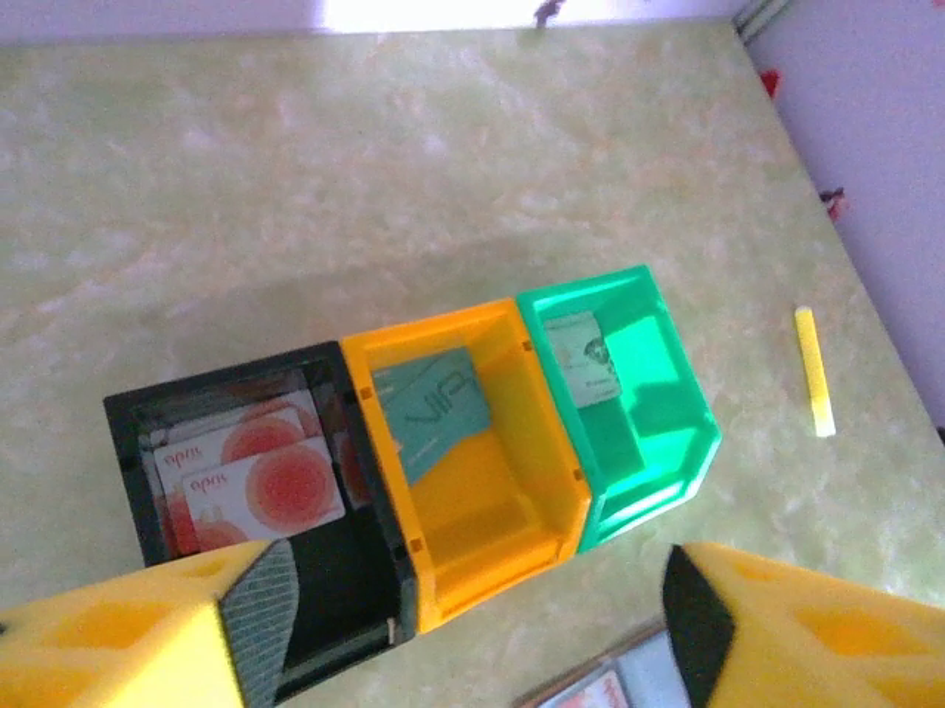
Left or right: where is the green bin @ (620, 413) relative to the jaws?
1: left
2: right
2
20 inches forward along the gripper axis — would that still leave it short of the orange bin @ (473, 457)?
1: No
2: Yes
1
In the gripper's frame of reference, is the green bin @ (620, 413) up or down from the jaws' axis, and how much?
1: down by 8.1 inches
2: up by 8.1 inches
1
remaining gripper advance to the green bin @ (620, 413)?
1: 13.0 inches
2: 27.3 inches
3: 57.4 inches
1
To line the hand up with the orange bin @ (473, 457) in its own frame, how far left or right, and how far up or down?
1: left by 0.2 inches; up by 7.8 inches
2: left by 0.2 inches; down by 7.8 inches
2
